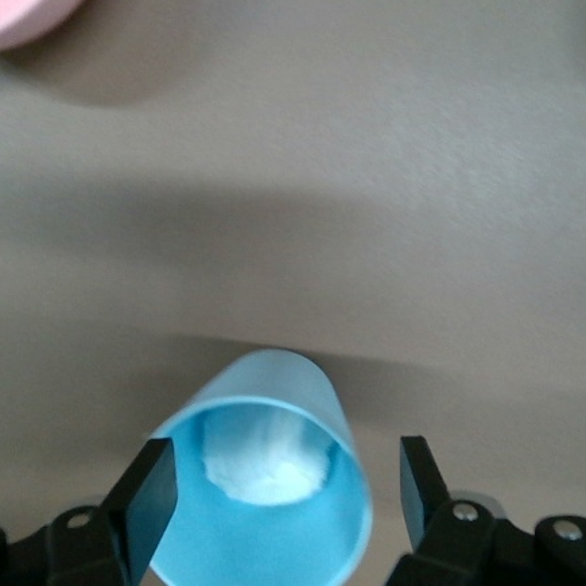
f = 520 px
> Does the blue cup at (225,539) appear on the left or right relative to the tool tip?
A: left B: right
A
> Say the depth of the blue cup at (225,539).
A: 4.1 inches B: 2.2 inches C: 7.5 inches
C
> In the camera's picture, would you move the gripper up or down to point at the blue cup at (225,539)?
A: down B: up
A
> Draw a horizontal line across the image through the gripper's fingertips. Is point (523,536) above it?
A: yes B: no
B
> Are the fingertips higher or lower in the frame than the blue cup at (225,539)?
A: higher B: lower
A
